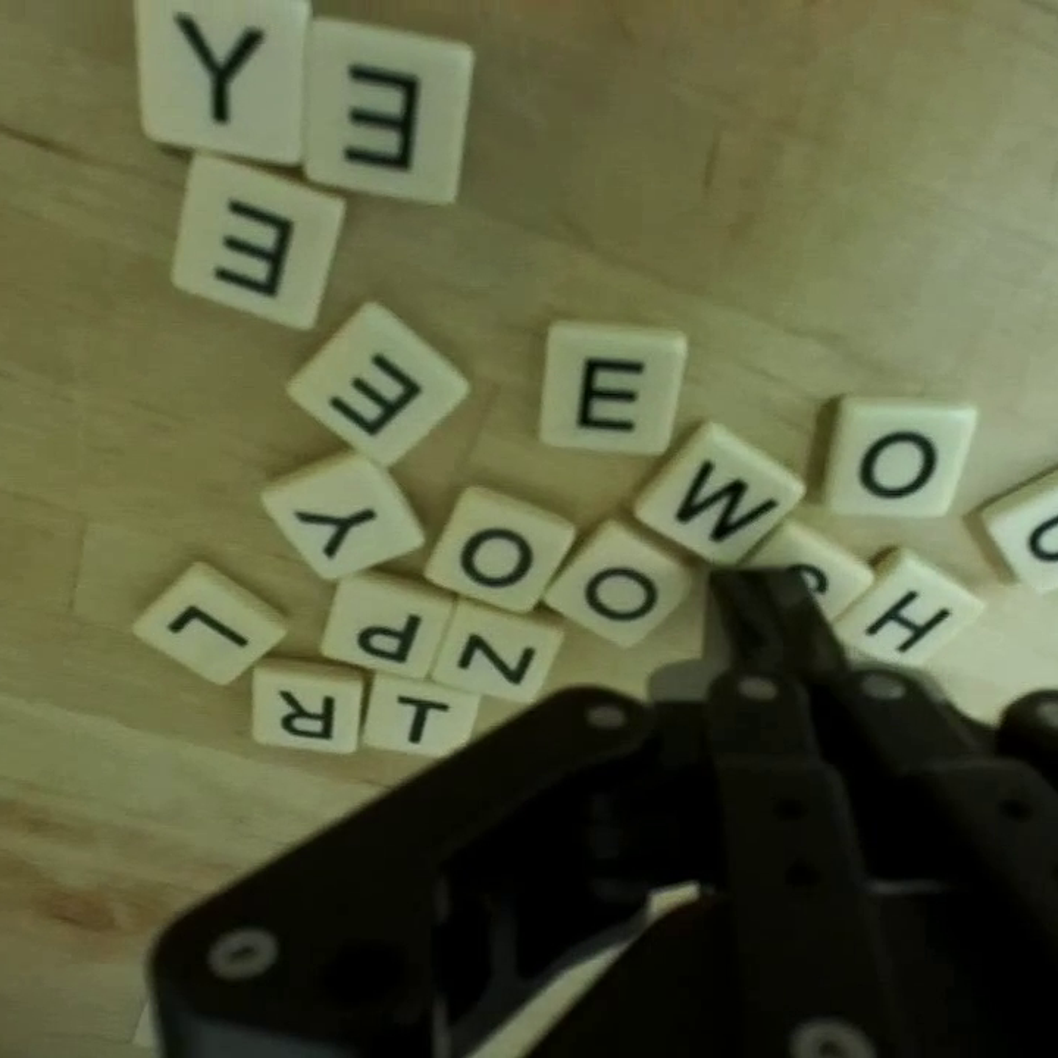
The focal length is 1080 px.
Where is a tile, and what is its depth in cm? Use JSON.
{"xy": [835, 563], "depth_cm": 16.7}
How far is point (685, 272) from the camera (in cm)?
14.1
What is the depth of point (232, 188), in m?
0.131
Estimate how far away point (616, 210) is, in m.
0.137
